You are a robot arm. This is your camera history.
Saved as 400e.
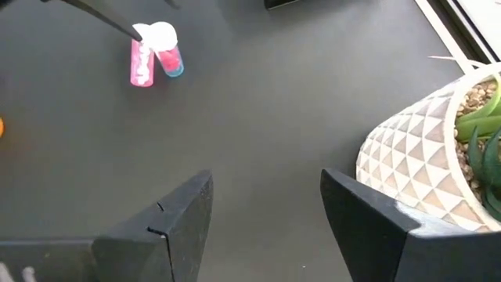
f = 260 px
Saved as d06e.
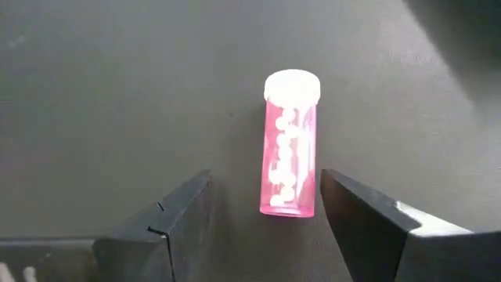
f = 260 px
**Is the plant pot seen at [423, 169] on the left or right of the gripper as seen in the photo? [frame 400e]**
right

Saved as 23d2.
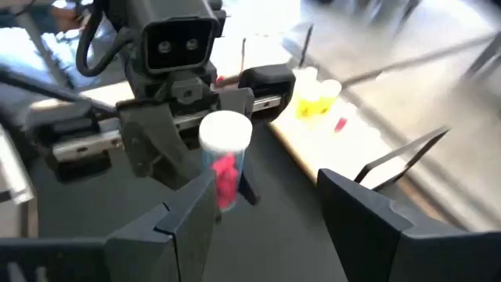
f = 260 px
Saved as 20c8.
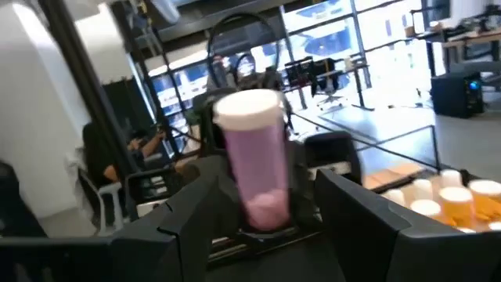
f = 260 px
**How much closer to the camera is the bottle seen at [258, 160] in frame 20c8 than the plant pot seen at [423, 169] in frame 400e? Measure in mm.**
68 millimeters

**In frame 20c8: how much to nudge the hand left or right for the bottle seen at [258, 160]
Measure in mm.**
left 7 millimeters

